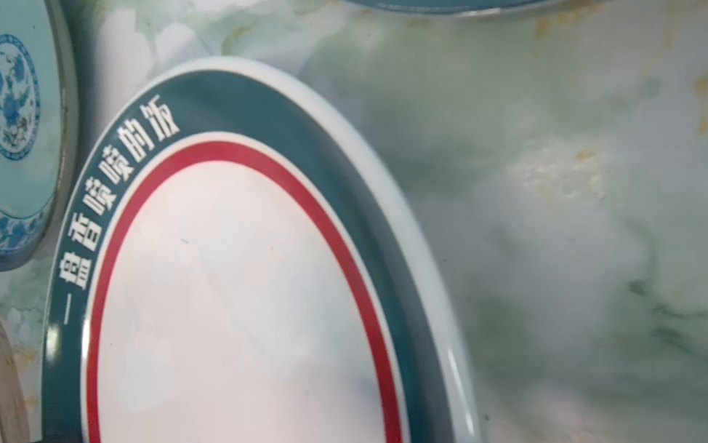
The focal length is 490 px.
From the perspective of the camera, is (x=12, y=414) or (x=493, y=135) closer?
(x=493, y=135)

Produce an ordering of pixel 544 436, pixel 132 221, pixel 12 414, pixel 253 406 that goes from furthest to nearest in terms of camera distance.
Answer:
1. pixel 12 414
2. pixel 132 221
3. pixel 253 406
4. pixel 544 436

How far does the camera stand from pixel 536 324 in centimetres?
11.8

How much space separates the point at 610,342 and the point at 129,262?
0.486 feet

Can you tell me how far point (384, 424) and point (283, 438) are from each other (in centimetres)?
3.8

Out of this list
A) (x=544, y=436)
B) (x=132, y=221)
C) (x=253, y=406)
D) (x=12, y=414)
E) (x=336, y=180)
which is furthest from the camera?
(x=12, y=414)

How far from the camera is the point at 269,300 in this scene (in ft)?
0.442

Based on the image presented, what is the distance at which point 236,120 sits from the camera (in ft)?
0.406

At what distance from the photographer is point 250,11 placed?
0.479 feet

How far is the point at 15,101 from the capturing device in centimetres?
21.7

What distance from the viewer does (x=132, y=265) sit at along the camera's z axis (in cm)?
17.0

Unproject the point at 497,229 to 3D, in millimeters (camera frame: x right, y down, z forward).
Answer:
(34, 1, 119)

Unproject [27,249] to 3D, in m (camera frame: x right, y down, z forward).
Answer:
(-0.144, 0.011, 0.209)

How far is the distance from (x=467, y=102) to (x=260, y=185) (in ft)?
0.183

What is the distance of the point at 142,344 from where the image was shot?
0.172 meters

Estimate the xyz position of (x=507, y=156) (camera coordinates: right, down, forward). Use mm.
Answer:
(35, -14, 115)

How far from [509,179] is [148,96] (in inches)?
4.14

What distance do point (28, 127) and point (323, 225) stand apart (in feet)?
0.588

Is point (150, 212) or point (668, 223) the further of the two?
point (150, 212)

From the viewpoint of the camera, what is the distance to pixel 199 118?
0.437ft

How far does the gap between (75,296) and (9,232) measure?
0.079 m

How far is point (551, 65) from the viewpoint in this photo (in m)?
0.107

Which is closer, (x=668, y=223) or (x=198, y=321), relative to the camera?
(x=668, y=223)
